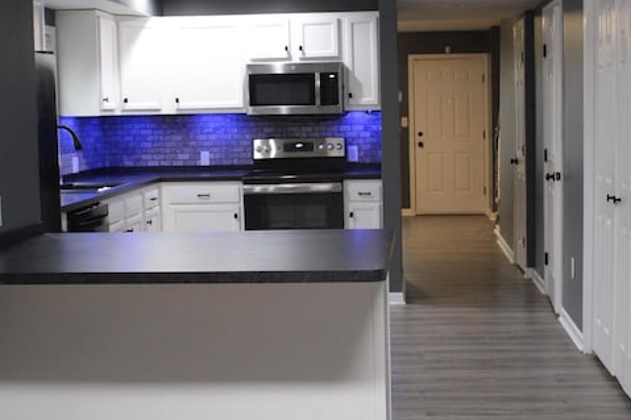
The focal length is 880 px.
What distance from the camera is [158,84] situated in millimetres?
7000

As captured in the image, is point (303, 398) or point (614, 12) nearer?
point (303, 398)

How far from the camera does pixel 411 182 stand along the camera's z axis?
11225 millimetres

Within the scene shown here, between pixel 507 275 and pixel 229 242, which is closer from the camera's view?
pixel 229 242

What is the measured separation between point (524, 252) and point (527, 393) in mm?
2926

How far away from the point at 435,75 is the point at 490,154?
121 centimetres

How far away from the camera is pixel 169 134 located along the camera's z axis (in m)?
7.42

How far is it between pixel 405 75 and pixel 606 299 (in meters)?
6.77

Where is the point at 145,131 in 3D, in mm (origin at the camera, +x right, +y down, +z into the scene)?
(-1422, -662, 7423)

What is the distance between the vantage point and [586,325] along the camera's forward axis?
5.01 metres

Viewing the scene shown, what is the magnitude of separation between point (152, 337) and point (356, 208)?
365cm

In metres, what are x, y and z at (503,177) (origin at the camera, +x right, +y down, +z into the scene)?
(1.79, -0.31, 8.39)

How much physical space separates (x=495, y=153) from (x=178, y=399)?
8.21 meters

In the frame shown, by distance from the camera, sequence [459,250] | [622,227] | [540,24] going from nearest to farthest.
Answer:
[622,227] → [540,24] → [459,250]

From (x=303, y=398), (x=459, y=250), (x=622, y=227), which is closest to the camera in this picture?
(x=303, y=398)

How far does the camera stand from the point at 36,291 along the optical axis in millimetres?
3134

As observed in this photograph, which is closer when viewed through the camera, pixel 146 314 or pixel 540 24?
pixel 146 314

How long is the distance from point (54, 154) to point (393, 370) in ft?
7.04

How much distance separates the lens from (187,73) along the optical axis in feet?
22.9

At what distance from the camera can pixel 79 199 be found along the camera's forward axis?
17.0ft

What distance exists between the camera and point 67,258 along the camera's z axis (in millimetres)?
2957

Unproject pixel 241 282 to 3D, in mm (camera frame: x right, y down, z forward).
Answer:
(-219, 215, 2640)

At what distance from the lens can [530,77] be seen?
6.78 metres
